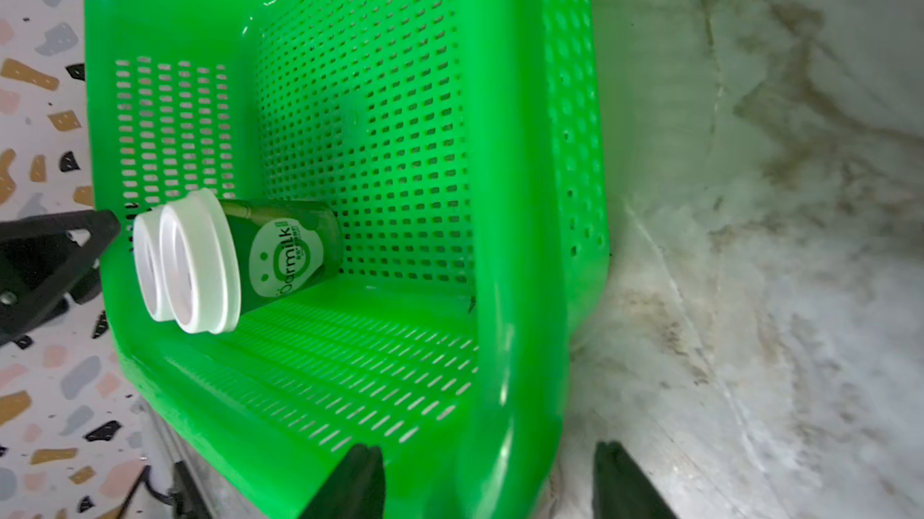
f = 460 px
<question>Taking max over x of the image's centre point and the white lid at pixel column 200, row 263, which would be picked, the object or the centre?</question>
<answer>The centre.</answer>
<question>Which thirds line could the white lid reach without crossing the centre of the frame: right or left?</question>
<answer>Left.</answer>
